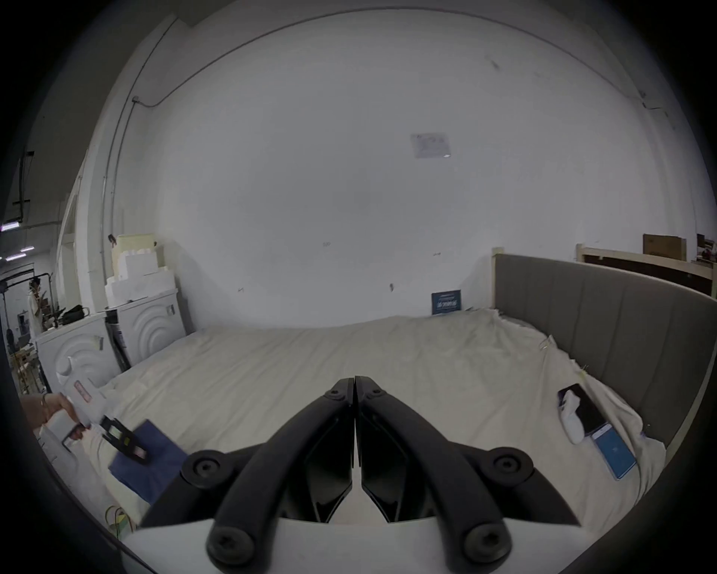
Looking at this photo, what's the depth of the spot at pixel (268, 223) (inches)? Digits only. 46.4
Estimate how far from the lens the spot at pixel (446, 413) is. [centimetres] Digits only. 42.0
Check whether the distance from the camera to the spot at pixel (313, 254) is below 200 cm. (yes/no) Yes.
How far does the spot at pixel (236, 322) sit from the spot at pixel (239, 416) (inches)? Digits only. 40.1
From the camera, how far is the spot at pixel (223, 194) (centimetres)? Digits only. 117.4
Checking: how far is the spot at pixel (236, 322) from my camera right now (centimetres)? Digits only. 132.9
